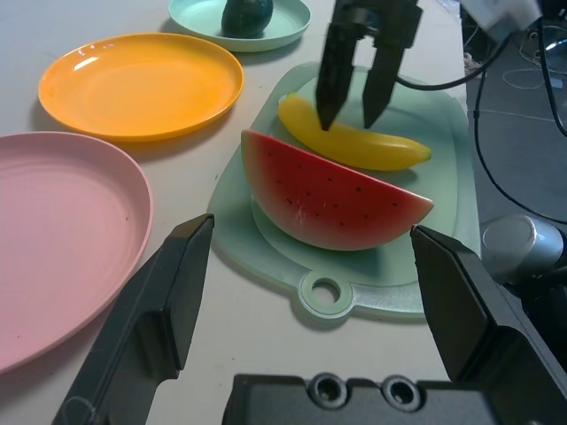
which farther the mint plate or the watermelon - The mint plate
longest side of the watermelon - 10.1 cm
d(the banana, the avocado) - 25.1 cm
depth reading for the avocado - 41.7 cm
